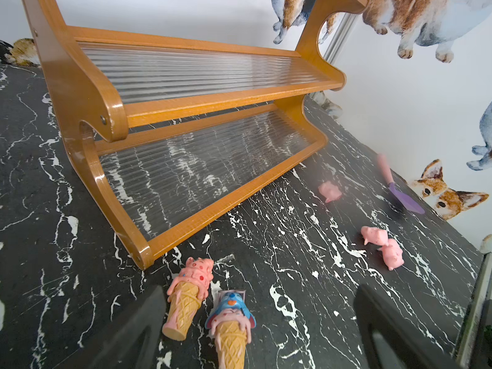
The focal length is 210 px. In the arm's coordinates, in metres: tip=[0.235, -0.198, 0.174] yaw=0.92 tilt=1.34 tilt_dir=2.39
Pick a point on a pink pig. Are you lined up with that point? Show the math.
Pink pig: pixel (376, 235)
Where the gripper would land if lowered straight down: (195, 365)
Offset right in the picture ≈ 0.278 m
Offset up in the picture ≈ 0.180 m
Picture right, in the arm's axes = (cos(yaw), sin(yaw)) = (cos(0.92), sin(0.92)) = (0.606, 0.796)
Picture up, in the arm's axes = (-sin(yaw), cos(yaw)) = (-0.796, 0.606)
Move = offset right · picture right + offset up · picture up = 0.278 · (0.606, 0.796) + 0.180 · (-0.796, 0.606) = (0.025, 0.330) m
Goal = tip + move = (0.235, -0.198) + (0.025, 0.330) = (0.260, 0.132) m
Length of the move = √(0.025² + 0.330²) = 0.331 m
Lined up (within 0.02 m)? 0.331 ≥ 0.02, so no
